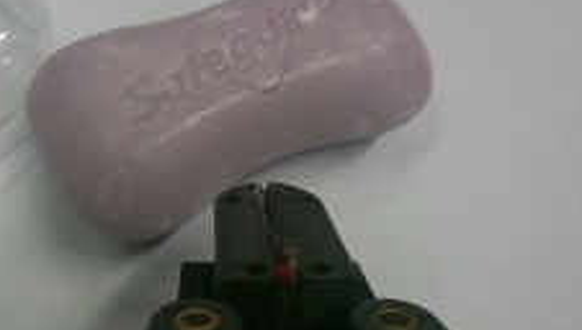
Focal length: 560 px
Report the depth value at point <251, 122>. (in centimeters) The estimated depth of point <251, 122> from the camera is 12.3 centimeters.
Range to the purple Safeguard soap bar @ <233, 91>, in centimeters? By my estimate, the purple Safeguard soap bar @ <233, 91> is 12.0 centimeters from the camera.
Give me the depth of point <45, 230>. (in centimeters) The camera sees point <45, 230> at a depth of 12.8 centimeters.
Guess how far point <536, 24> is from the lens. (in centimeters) Point <536, 24> is at a depth of 18.7 centimeters.
